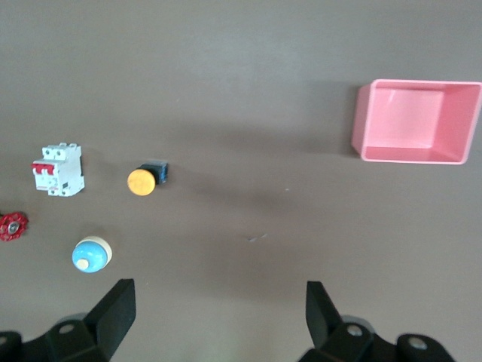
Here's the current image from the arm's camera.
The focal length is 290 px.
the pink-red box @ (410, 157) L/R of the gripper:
right
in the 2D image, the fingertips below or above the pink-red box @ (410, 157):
below
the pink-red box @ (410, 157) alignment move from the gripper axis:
25.8 cm right / 6.4 cm up
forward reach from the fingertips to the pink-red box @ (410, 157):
26.5 cm
